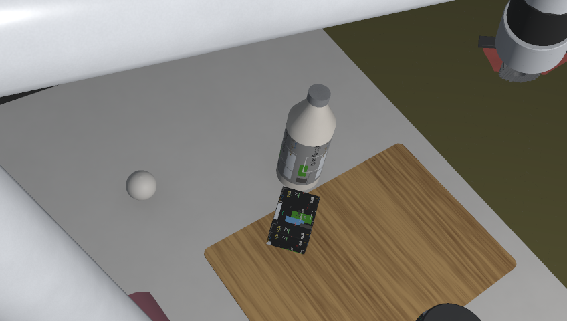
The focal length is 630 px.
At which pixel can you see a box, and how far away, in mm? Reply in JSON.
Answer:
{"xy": [293, 220], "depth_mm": 871}

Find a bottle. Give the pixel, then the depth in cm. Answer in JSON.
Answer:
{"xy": [306, 140], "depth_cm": 85.6}

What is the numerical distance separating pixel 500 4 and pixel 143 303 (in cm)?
211.5

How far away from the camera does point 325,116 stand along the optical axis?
845mm

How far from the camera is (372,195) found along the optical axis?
96.3 cm

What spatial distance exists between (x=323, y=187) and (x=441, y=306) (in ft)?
0.95

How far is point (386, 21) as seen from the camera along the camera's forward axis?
219.8 centimetres

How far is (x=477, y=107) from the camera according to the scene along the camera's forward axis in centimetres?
200.7

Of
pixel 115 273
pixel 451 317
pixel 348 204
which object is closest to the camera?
pixel 451 317

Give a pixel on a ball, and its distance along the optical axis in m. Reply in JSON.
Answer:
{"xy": [141, 185], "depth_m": 0.873}

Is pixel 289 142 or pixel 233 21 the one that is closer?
pixel 233 21

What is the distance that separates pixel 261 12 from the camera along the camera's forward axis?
267 mm

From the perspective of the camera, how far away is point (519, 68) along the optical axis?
647 mm

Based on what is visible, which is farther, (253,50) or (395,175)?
(253,50)

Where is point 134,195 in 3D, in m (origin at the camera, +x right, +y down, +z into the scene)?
(-0.207, 0.049, 0.878)

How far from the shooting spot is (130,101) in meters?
1.01

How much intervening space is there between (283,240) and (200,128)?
244mm

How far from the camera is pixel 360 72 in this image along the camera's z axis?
44.18 inches

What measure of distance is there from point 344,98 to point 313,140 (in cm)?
24.6

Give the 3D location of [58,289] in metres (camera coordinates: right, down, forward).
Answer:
(-0.121, 0.070, 0.340)
